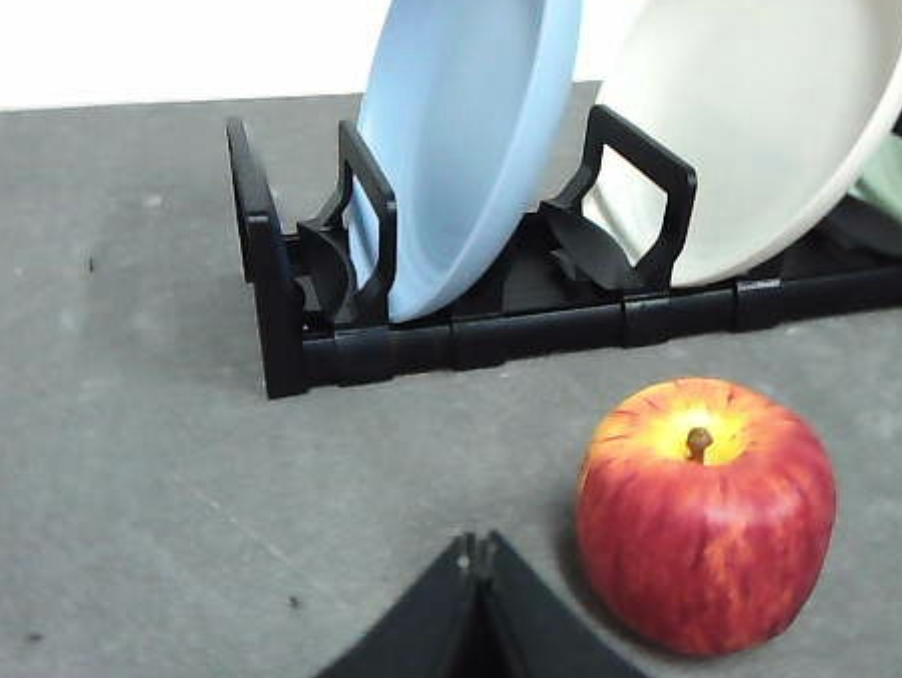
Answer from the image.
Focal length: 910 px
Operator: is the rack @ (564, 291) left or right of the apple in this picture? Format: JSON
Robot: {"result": "left"}
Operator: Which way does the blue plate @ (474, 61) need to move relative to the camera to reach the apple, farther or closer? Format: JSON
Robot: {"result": "closer"}
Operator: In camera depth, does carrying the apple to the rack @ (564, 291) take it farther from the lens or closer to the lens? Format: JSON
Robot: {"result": "farther"}
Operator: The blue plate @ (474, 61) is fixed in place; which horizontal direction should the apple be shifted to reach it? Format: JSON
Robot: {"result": "left"}
